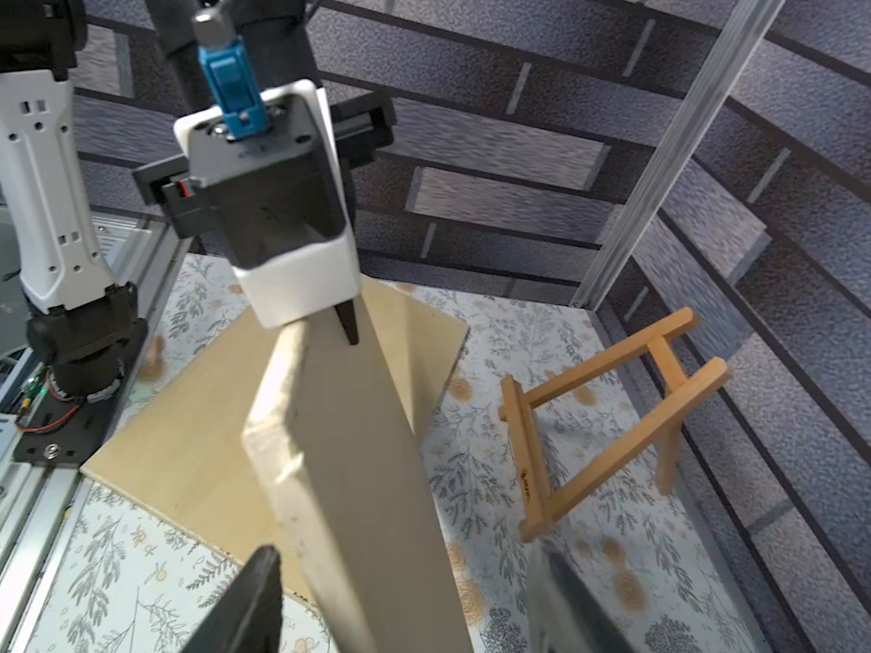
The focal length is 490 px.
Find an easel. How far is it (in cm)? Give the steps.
Location: (661, 427)
Edge pixels: (515, 463), (724, 382)
Span in the image = √((724 - 515)² + (463 - 382)²) = 224 px
Actual span ≈ 23.0 cm
Distance from the camera = focal length · actual span / span in the image = 490 · 23.0 / 224 = 50.3 cm
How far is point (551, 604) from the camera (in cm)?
8.5
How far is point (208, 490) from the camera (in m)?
0.499
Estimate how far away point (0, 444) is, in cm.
48.7
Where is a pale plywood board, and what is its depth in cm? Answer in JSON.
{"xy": [173, 460], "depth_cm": 51.1}
